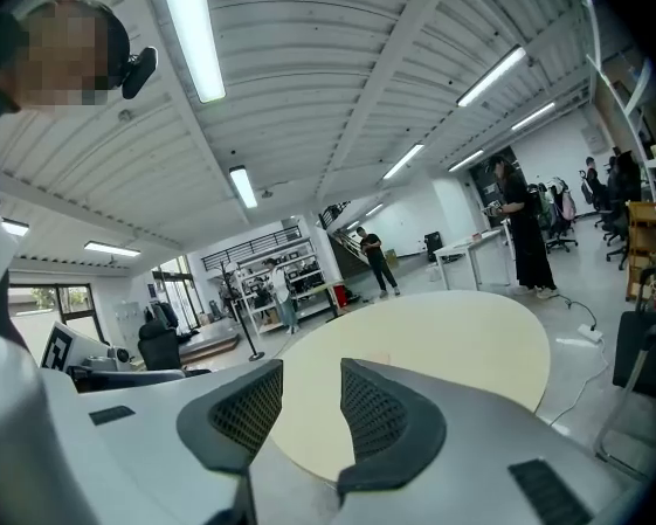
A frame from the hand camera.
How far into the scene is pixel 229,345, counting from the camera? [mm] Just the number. 3406
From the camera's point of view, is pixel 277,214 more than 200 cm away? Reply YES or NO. YES.
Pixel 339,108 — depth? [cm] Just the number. 192.3
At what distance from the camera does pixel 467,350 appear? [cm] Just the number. 41.3
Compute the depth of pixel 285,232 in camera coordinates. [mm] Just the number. 4689
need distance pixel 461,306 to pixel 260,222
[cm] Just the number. 442.4
